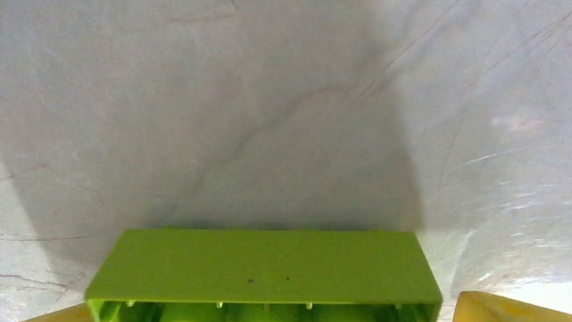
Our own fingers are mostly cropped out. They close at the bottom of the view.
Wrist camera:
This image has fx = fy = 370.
Prompt: What depth would a depth sensor at the camera report for the lime-green lego @ (296, 313) (meters)?
Response: approximately 0.074 m

